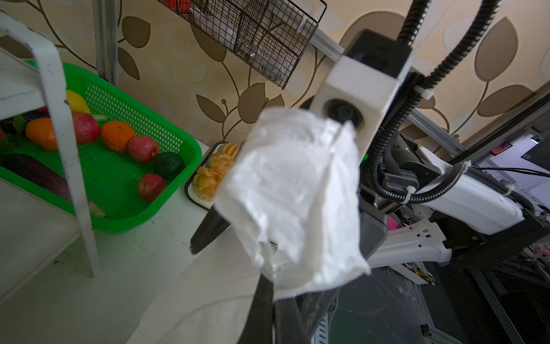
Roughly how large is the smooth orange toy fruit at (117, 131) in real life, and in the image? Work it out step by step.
Actual size ~ 6.2 cm
Edges: (109, 147), (123, 122)
Size in the image = sqrt((123 - 109)**2 + (147 - 122)**2) = 29 px
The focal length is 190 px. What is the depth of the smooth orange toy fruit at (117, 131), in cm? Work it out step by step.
Distance = focal length * actual size / size in the image = 190 * 6.2 / 29 = 40.6 cm
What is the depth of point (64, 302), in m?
0.286
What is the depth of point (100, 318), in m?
0.293
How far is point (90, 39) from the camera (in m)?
0.523
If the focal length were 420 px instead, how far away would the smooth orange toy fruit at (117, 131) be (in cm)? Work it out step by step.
Distance = focal length * actual size / size in the image = 420 * 6.2 / 29 = 89.8 cm
